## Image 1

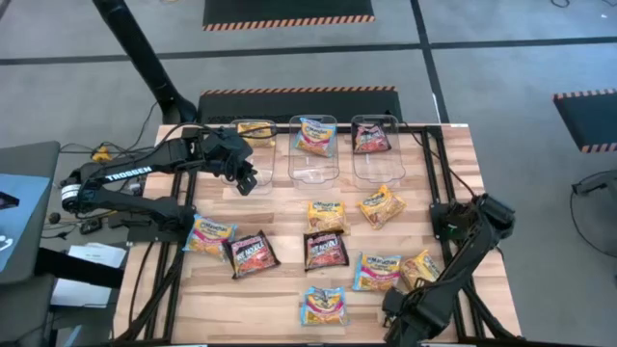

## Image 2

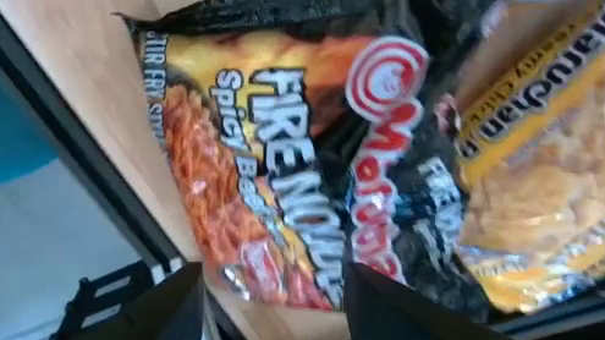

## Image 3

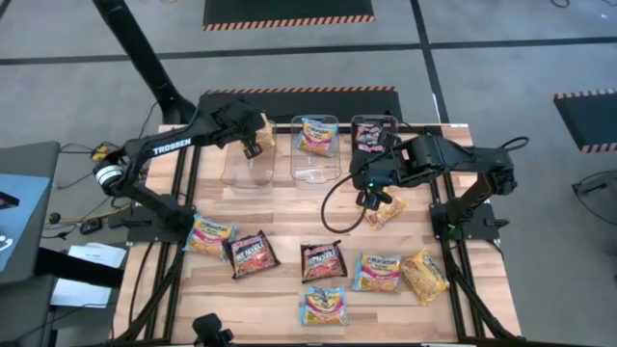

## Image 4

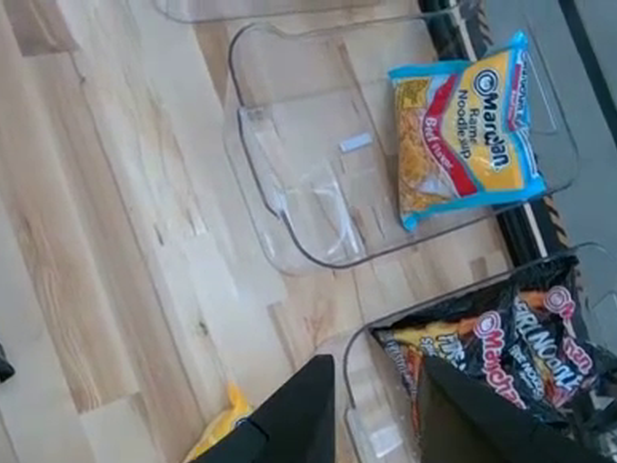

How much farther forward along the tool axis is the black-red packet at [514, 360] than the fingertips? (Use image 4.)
265 mm.
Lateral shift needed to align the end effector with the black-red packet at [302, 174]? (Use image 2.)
Right: 8 mm.
